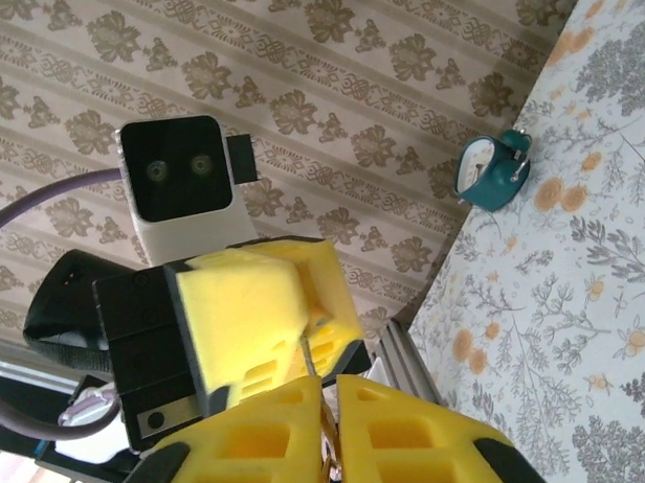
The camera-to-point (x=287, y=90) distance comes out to 61.0 cm.
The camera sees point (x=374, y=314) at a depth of 73.6 cm.
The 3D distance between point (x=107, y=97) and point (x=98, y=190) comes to 14.1 cm.
